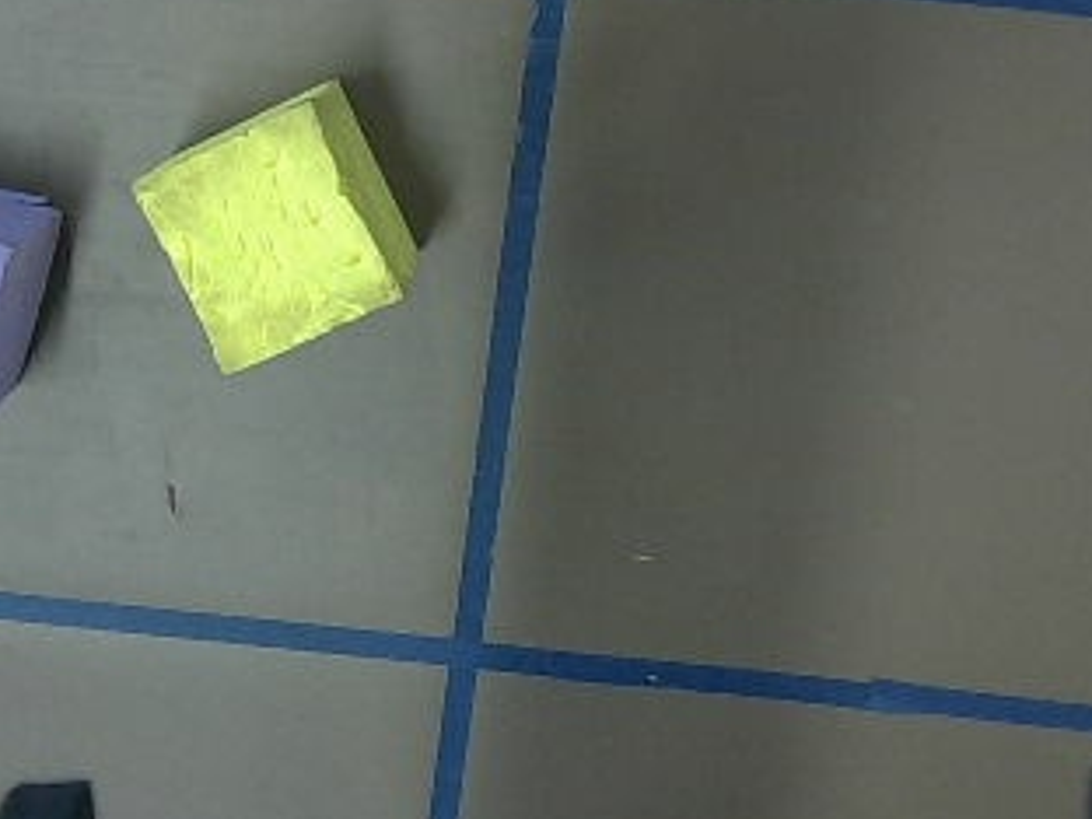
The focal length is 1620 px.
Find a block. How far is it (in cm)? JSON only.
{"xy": [278, 218], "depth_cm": 45.1}
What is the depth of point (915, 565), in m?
0.534
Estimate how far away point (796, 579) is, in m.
0.535
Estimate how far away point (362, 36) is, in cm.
49.8
